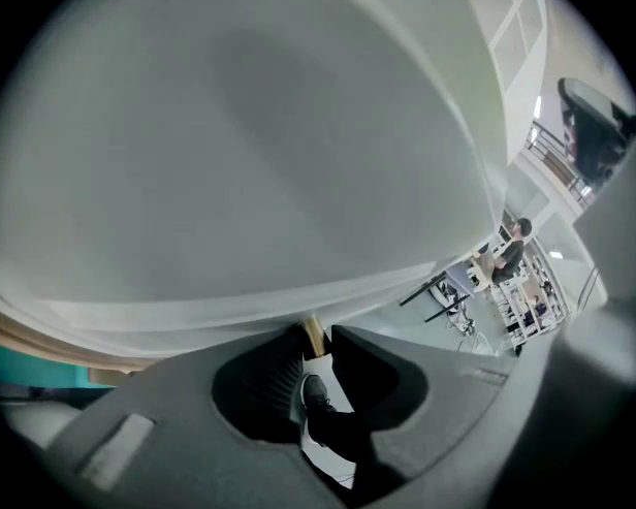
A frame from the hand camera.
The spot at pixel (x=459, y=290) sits 79.4 centimeters from the camera.
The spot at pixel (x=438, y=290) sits 120.1 centimeters from the camera.
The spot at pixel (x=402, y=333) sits 89.1 centimeters from the camera.
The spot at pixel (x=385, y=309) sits 96.8 centimeters from the camera.
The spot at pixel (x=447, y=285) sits 125.9 centimeters from the camera.
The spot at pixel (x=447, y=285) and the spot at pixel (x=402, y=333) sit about 83.6 centimeters from each other.
